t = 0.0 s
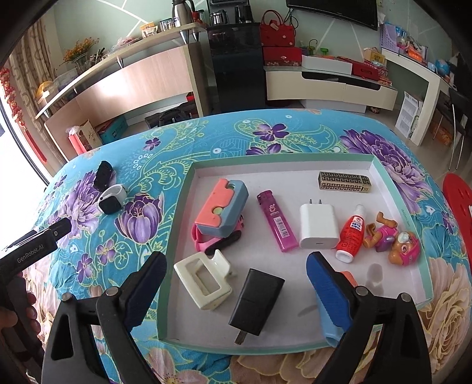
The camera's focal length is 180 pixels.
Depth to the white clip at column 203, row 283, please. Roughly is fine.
15 cm
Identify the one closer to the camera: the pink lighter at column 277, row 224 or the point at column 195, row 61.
The pink lighter at column 277, row 224
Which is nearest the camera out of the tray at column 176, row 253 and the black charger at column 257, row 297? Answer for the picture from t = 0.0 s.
The black charger
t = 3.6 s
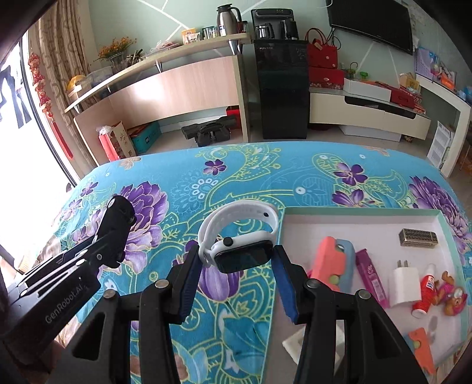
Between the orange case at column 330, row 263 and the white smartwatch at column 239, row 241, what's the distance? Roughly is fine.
11 cm
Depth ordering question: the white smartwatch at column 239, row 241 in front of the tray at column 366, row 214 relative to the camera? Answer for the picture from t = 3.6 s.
Yep
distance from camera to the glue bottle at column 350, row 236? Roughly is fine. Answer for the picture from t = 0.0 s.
16 cm
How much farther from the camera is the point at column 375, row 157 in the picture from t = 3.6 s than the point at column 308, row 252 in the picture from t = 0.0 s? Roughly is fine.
11 cm
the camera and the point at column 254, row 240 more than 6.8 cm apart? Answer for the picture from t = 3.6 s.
Yep
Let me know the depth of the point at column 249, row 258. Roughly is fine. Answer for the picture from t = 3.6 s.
11 cm
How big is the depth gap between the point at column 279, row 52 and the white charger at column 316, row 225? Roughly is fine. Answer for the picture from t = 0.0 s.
80 cm
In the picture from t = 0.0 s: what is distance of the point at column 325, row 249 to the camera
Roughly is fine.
18 cm
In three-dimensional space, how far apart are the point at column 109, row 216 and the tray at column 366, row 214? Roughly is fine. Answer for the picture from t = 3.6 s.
30 cm
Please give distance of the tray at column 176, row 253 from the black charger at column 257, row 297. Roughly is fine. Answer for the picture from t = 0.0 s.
10 cm
